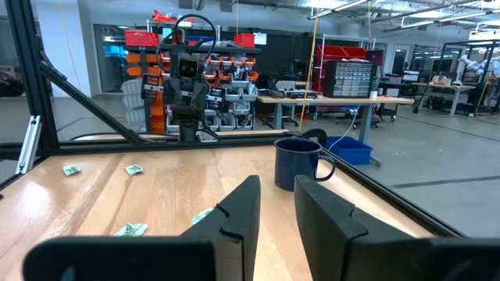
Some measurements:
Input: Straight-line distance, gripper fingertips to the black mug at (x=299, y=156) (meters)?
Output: 0.392
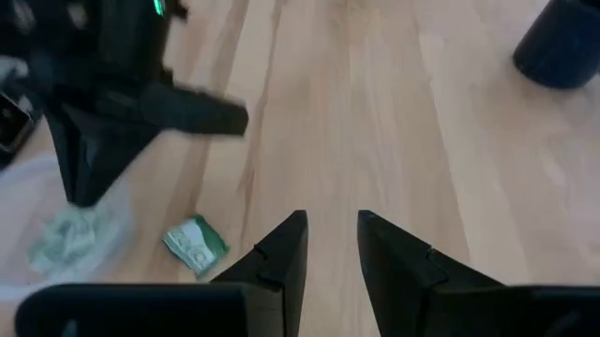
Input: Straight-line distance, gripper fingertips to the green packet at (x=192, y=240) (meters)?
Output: 0.167
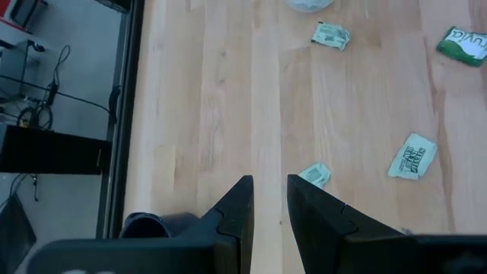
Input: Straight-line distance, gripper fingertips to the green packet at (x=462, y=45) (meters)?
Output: 0.325
